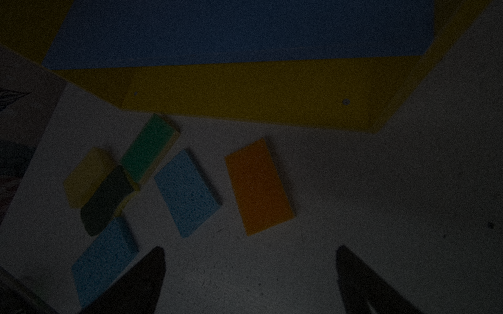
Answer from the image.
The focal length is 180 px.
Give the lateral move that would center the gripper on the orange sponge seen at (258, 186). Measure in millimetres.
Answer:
13 millimetres to the right
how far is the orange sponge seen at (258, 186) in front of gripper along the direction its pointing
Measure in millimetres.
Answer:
about 143 millimetres
